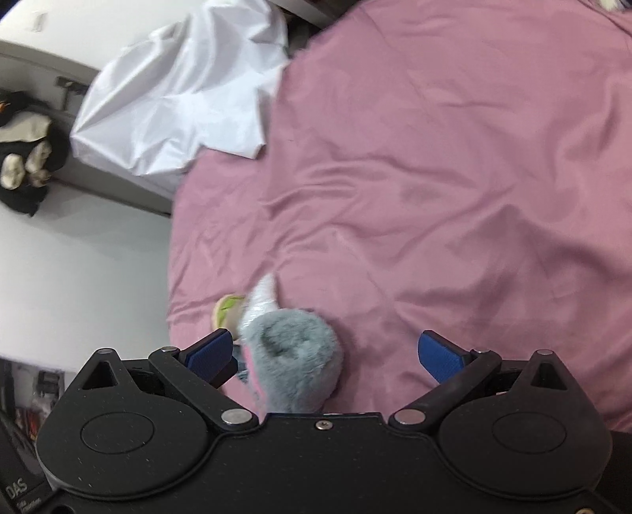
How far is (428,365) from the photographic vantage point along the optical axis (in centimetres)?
11.8

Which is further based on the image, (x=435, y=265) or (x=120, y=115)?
(x=120, y=115)

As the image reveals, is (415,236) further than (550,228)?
Yes

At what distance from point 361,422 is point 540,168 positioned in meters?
0.19

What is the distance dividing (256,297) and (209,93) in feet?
1.63

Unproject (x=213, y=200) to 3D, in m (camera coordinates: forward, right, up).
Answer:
(0.480, -0.192, 0.104)

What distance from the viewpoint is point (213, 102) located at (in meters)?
0.53

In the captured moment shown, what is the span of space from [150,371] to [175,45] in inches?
32.87

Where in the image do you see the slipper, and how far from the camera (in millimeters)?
(292, 356), 210 millimeters

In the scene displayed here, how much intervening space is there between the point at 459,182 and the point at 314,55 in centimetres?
30.7

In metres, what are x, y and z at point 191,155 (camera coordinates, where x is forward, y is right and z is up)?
(0.569, -0.288, 0.229)

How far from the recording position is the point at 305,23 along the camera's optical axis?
0.49 m

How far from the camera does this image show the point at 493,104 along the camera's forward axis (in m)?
0.18

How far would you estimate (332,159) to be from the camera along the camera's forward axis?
28.9 centimetres

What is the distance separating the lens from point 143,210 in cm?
145.6

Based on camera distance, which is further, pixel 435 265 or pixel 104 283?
pixel 104 283

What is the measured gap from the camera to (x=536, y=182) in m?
0.15

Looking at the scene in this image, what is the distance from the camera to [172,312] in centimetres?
52.7
